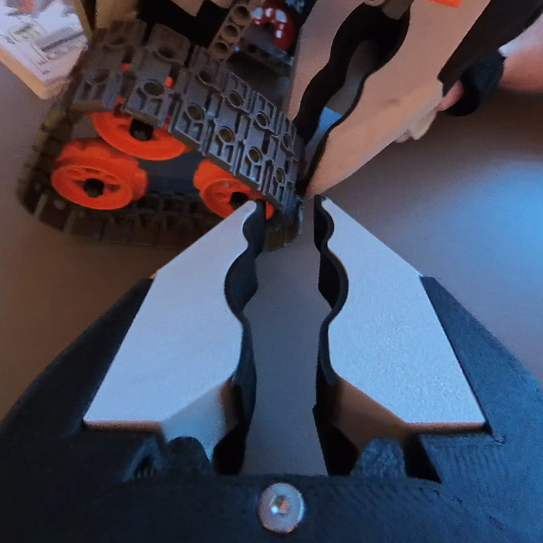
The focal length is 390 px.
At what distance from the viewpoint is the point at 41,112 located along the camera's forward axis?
210 mm

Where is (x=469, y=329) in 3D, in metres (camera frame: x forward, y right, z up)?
(0.080, 0.041, -0.012)

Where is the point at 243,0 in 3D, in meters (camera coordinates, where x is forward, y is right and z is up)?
(0.109, -0.008, 0.081)

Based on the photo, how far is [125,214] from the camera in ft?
0.557

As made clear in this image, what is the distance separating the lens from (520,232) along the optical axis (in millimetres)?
186

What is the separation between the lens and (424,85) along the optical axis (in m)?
0.131

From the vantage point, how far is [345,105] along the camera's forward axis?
0.606 feet

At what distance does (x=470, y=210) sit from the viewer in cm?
19.1

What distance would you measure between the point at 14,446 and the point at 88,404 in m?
0.011

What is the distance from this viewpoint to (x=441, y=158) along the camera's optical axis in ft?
0.669

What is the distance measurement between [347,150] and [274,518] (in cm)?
12.4

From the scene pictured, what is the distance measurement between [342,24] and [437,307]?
0.413 feet

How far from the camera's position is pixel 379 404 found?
0.221 feet

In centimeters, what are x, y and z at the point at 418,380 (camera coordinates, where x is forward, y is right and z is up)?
(7.1, 2.7, -1.9)

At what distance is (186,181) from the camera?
171mm
